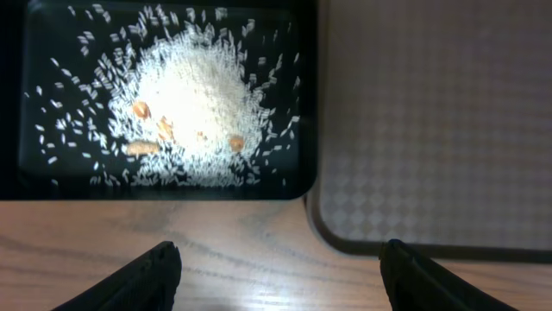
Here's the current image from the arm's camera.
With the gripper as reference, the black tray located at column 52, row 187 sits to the left.
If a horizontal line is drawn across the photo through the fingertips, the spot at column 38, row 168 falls above it.
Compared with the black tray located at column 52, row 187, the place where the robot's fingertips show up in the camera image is lower.
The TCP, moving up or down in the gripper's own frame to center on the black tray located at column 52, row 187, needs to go 5.9 centimeters down.
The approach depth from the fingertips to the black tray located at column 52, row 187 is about 13.5 centimeters.
